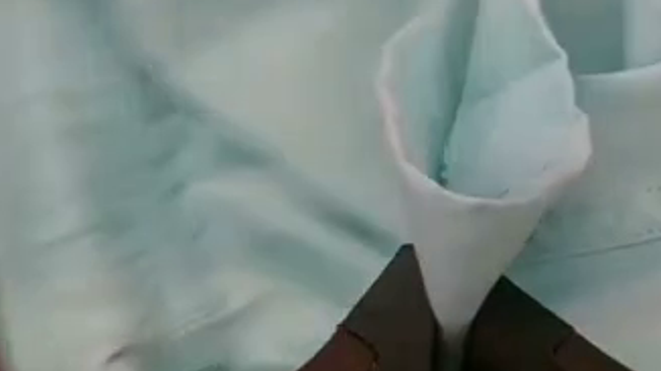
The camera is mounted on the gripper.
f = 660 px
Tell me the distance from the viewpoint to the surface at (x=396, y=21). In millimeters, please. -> The camera is 165 millimeters from the surface at (x=396, y=21).
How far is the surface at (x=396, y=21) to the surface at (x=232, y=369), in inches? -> Best guess: 3.9 inches.
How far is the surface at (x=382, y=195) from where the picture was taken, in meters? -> Maybe 0.160 meters.
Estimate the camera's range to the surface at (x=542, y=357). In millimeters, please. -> Around 67 millimeters.
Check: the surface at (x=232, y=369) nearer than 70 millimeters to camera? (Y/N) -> N
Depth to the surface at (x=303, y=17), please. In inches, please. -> Maybe 6.8 inches.
